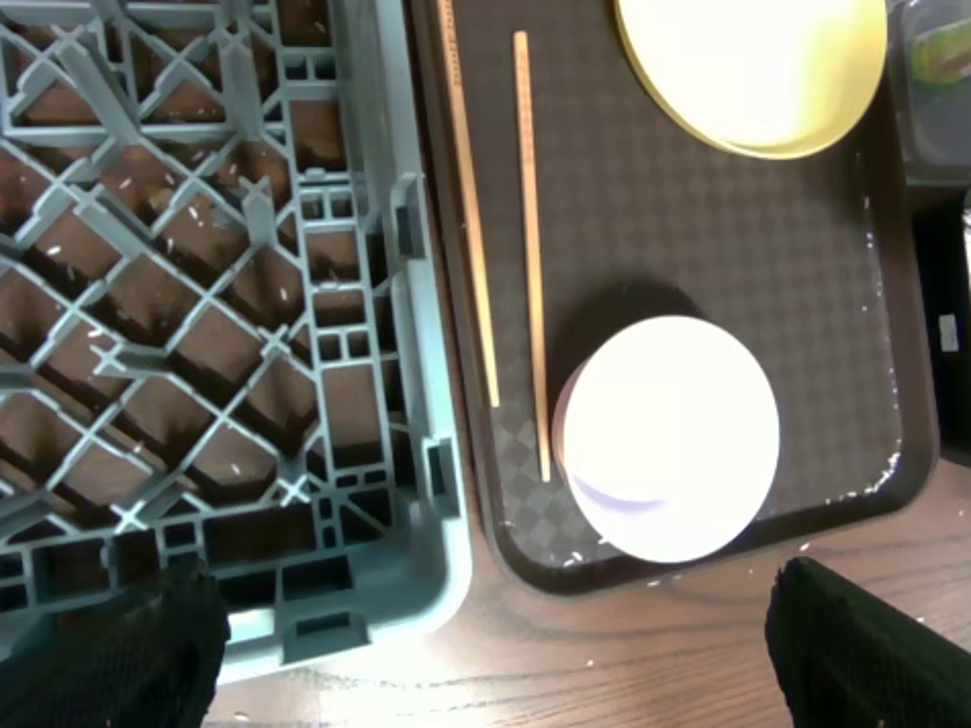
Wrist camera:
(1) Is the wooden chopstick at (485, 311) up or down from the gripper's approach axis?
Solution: down
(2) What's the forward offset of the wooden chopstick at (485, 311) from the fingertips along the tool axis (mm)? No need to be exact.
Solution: approximately 249 mm
